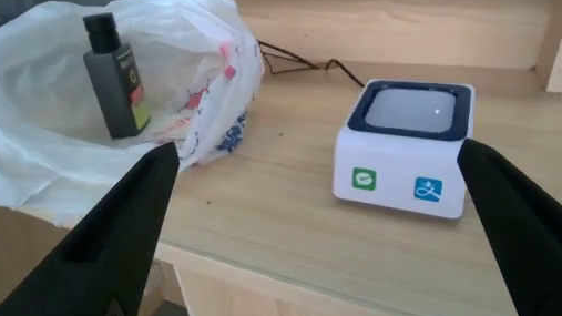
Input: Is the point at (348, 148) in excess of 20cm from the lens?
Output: yes
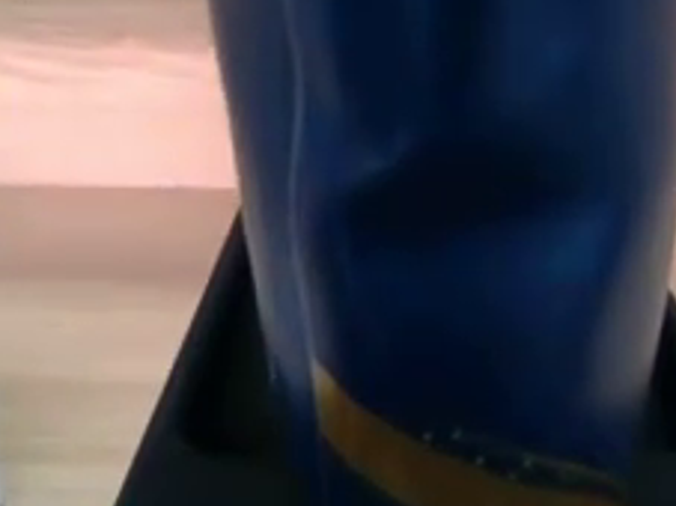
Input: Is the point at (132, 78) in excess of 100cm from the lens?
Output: no
